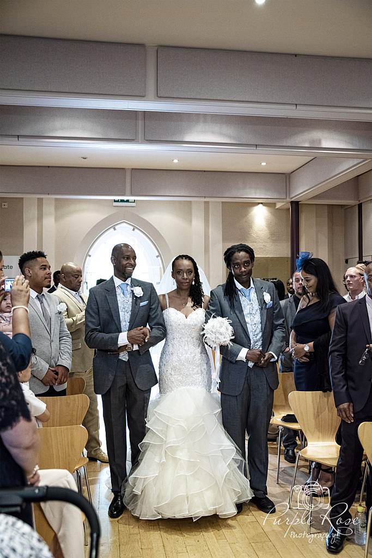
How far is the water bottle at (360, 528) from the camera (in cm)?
353.1
